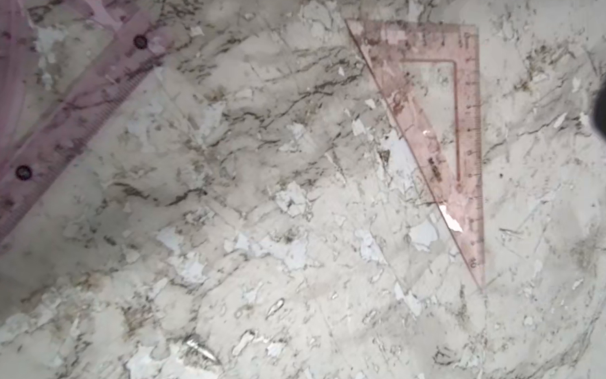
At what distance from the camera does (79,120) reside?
0.147 m

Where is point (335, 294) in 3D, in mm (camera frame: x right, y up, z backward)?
(14, -39, -190)

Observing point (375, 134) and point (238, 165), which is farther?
point (375, 134)

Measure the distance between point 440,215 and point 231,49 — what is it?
115 millimetres

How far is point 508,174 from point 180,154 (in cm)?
15.7

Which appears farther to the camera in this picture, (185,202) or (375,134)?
(375,134)

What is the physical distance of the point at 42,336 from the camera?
0.492ft

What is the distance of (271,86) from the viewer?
17.0cm

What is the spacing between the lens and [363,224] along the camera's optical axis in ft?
0.633

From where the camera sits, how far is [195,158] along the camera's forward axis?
0.532 feet

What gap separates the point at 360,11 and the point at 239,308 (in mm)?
118

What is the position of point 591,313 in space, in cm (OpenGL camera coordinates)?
(16.7, -6.7, -26.1)

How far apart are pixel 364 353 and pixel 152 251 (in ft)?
0.319

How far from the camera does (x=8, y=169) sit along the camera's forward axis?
141mm

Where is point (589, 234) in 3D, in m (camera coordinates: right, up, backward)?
(0.163, -0.024, -0.255)

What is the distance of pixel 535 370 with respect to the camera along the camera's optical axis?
24.5 cm

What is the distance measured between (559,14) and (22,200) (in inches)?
9.84

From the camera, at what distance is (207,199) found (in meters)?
0.166

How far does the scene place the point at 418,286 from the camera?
0.208 metres

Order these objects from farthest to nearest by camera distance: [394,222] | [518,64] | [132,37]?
[518,64] > [394,222] > [132,37]

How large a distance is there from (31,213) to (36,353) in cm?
4.1

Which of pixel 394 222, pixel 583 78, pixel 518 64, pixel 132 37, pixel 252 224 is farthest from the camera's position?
pixel 583 78

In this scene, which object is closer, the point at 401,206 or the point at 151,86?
the point at 151,86
